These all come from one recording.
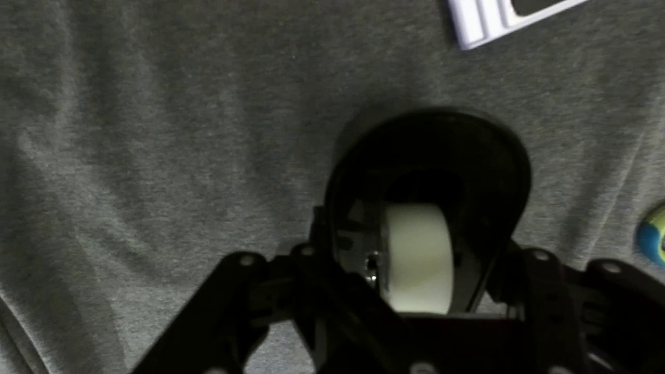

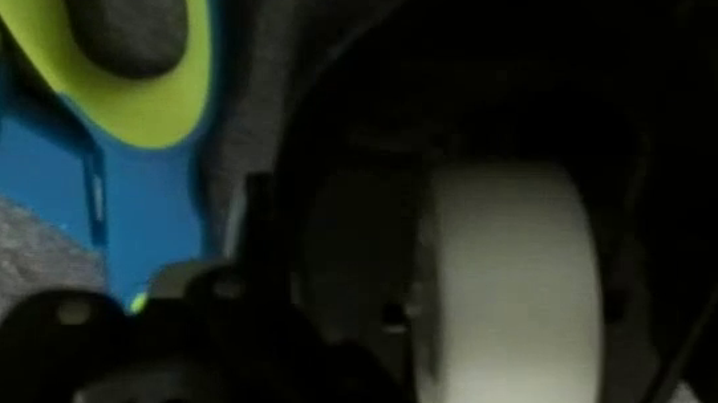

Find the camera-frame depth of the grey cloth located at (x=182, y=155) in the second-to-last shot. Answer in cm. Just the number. 19.4
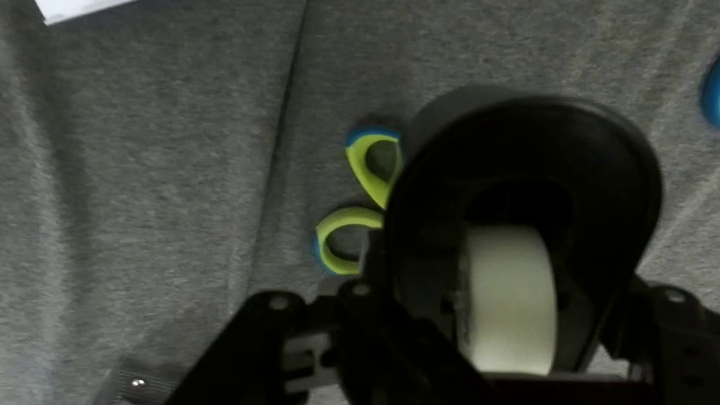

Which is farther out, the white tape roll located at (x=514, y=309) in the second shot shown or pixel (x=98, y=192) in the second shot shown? pixel (x=98, y=192) in the second shot shown
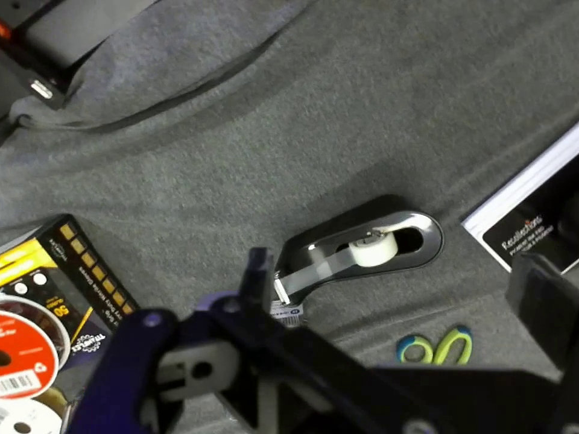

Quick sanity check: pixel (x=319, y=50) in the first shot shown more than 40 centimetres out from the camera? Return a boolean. false
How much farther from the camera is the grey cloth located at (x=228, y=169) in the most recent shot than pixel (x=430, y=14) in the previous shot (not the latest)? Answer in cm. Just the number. 20.4
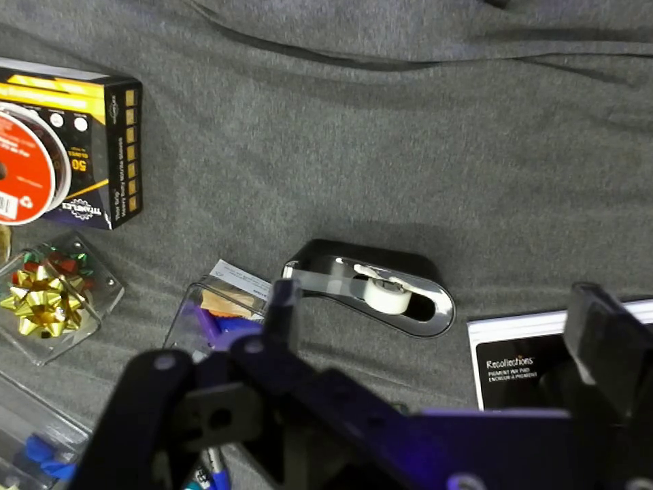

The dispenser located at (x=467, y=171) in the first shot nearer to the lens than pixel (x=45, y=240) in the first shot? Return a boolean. true
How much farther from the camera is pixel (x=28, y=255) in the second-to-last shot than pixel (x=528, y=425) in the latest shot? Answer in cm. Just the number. 31.7
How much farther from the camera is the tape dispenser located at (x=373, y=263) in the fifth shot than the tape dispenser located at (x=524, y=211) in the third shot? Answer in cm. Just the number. 33.1
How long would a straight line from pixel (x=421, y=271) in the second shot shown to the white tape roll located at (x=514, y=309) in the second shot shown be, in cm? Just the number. 1.4
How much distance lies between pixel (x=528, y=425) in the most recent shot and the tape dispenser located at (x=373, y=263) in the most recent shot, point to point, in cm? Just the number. 37.0
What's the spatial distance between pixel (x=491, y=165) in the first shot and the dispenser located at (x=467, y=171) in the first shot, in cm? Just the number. 0.8
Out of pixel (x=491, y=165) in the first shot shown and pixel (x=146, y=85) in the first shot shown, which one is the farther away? pixel (x=146, y=85) in the first shot shown
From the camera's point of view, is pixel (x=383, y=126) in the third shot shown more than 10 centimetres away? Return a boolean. true
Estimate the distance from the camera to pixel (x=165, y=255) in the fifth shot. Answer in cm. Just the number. 54.3
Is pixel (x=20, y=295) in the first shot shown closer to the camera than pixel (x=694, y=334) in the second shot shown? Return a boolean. false
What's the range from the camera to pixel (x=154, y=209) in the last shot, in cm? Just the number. 52.4
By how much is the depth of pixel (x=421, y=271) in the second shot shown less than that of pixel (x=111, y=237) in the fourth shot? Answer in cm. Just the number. 33.4
